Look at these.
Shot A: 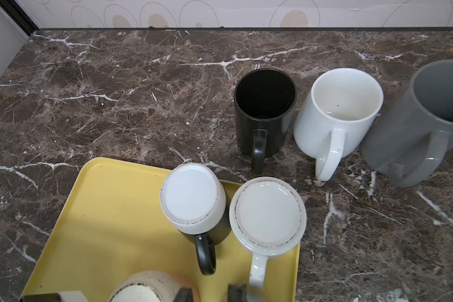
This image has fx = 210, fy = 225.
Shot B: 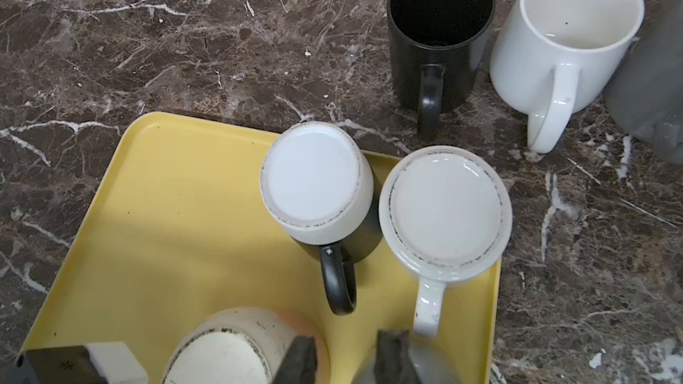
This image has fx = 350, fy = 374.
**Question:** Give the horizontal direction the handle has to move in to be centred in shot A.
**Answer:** left

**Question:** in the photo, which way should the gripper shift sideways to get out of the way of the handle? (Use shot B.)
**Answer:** left

